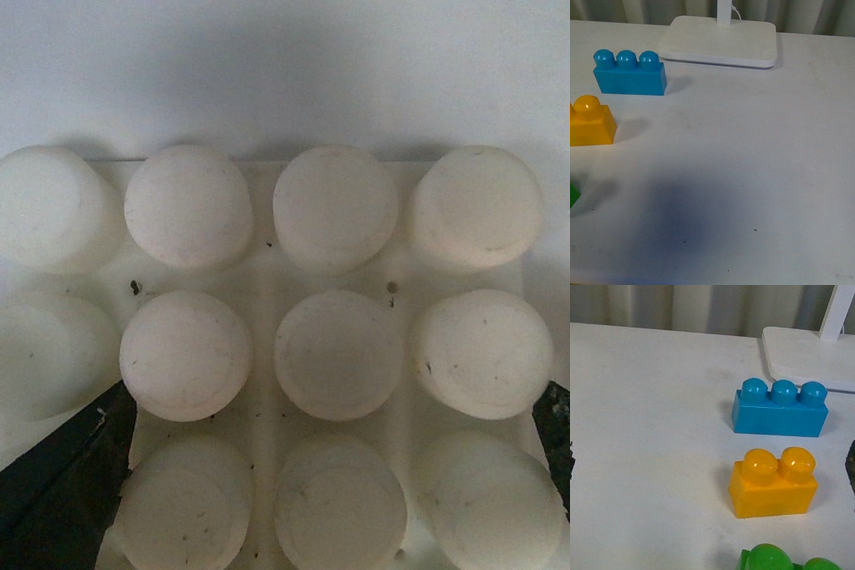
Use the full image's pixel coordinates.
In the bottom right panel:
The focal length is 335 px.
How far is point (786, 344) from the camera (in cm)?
54.2
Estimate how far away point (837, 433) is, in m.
0.385
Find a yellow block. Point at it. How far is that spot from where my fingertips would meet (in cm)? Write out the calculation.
Where the fingertips would meet: at (708, 450), depth: about 10.2 cm
Yellow block: at (773, 481), depth: about 26.7 cm
Forward = object depth - fingertip depth = 26.7 - 10.2 = 16.5 cm
Right of the fingertips: about 7.0 cm
Down from the fingertips: about 5.6 cm
Straight-line distance = sqrt(forward^2 + right^2 + down^2) = sqrt(16.5^2 + 7.0^2 + 5.6^2) = 18.8 cm
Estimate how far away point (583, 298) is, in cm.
64.0
